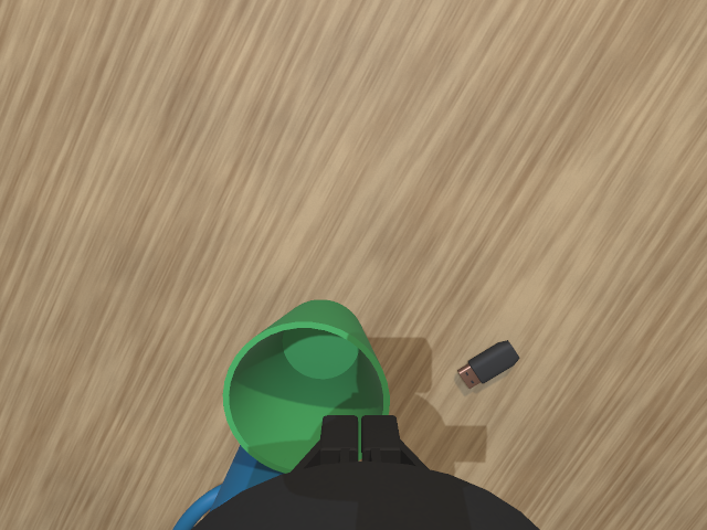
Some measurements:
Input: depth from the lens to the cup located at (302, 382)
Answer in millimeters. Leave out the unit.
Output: 297
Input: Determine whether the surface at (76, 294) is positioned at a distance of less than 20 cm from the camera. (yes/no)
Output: no
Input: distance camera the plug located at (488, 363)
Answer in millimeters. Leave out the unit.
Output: 294
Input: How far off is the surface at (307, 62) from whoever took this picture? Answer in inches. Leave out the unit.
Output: 11
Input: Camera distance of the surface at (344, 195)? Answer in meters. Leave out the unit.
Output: 0.29
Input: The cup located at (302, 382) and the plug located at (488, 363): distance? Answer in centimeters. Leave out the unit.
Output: 12
